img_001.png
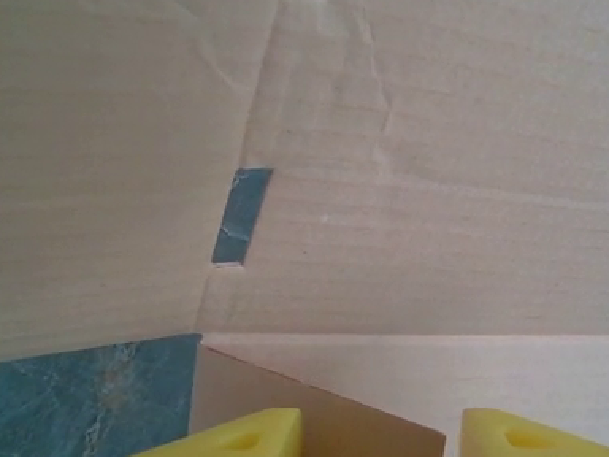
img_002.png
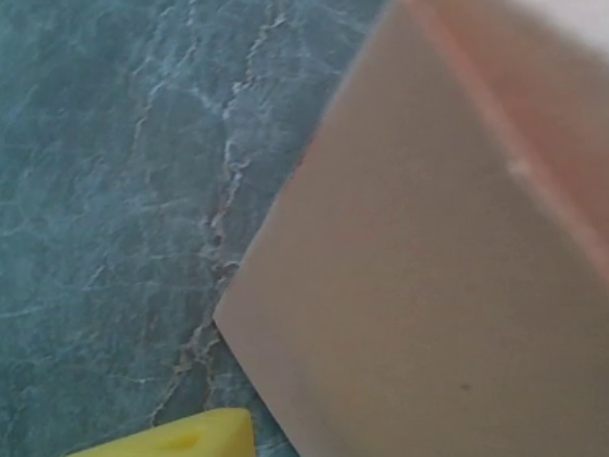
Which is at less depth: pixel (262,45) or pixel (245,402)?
pixel (245,402)
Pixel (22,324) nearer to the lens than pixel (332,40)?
yep
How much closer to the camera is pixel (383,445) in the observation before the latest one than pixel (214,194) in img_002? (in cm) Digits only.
5.0
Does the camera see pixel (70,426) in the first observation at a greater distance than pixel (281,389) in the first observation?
yep
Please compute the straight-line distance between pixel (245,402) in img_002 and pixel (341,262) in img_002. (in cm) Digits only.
6.8
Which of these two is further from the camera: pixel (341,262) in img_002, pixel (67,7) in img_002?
pixel (67,7) in img_002
